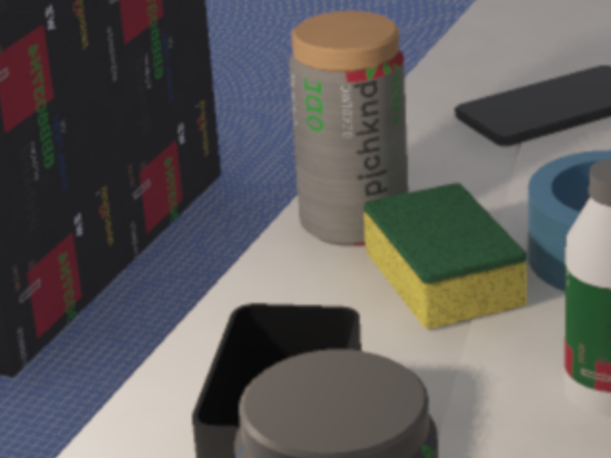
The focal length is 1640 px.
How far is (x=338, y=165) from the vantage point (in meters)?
1.00

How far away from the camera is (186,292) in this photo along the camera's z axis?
7.321 ft

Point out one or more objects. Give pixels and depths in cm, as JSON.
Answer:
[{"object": "phone", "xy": [554, 106], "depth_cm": 118.1}, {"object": "jar", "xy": [347, 121], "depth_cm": 98.7}]

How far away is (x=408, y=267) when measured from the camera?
94.7 centimetres

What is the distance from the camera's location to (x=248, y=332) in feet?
2.87

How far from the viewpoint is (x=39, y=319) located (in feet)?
6.89

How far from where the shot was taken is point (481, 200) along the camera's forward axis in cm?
108.0

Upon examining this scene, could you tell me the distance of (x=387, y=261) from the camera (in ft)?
3.22
